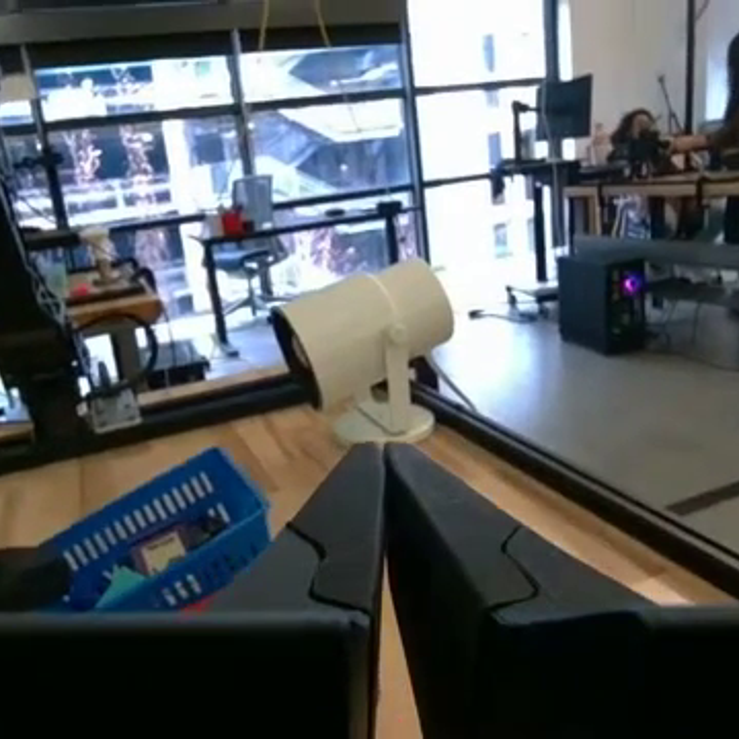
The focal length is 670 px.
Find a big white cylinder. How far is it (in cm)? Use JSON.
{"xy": [335, 321], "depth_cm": 60.2}
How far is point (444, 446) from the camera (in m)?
0.626
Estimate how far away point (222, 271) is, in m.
4.226
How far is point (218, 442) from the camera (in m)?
0.700
